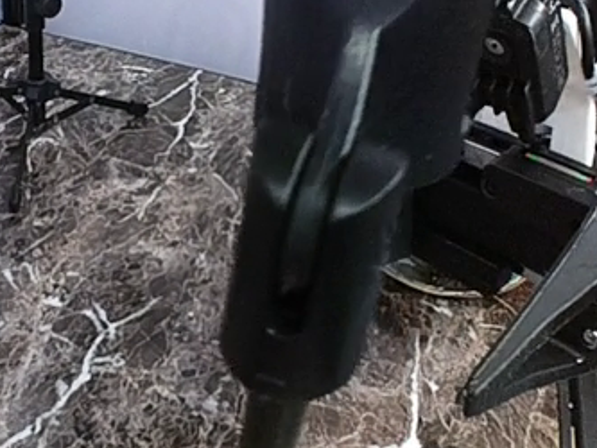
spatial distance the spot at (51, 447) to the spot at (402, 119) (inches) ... 13.0
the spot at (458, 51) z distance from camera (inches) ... 3.4
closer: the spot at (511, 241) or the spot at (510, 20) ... spot at (510, 20)
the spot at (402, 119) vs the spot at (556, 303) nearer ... spot at (402, 119)
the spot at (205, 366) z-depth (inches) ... 15.9
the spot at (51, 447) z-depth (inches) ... 13.1
